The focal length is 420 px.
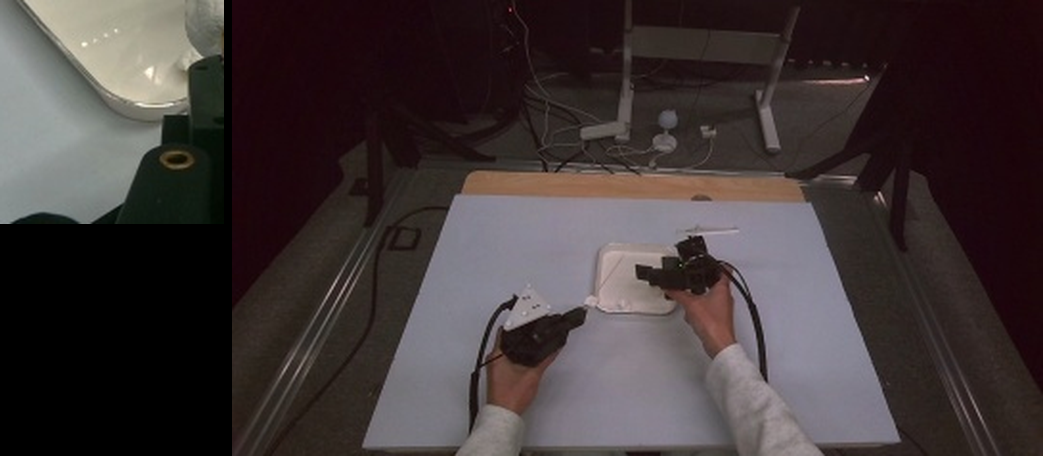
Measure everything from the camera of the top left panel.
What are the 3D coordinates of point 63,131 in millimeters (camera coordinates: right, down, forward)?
(-21, 8, 195)

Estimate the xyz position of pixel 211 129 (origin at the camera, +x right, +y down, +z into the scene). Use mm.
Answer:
(18, 3, 77)

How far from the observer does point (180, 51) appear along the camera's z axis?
0.23 meters

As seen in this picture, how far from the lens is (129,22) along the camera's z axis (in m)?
0.24

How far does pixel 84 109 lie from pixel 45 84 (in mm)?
25

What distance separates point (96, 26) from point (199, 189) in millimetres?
186

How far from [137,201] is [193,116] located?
0.02m

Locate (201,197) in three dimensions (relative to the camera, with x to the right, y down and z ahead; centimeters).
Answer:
(1.4, 1.3, 6.4)

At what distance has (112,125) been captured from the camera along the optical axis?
19.8cm

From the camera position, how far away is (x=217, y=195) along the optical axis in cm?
7.9

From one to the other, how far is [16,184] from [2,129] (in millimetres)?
29

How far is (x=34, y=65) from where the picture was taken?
0.725 feet

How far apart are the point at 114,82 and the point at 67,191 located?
0.201ft

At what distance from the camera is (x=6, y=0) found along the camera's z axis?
25.4 cm

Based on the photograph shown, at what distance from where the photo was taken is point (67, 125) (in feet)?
0.65

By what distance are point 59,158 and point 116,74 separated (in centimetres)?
5.4

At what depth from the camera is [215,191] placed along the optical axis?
7.9 cm

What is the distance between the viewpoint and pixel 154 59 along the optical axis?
0.22 metres

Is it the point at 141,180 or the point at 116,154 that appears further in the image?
the point at 116,154
